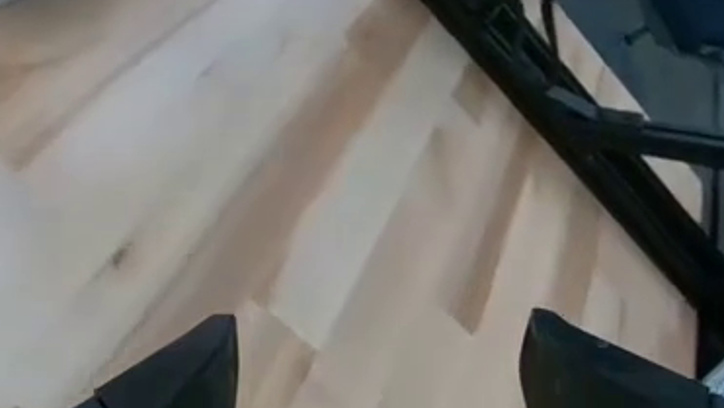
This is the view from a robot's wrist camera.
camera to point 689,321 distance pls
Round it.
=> 58cm.
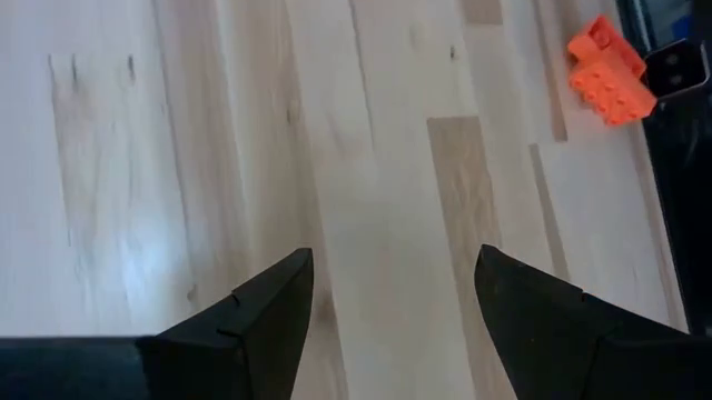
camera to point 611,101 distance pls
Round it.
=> 30cm.
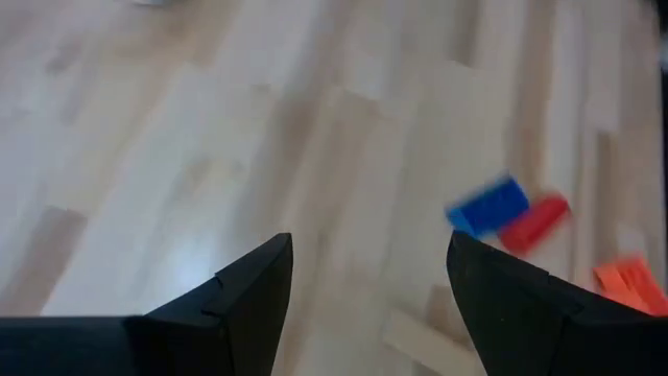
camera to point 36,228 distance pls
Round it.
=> 23cm.
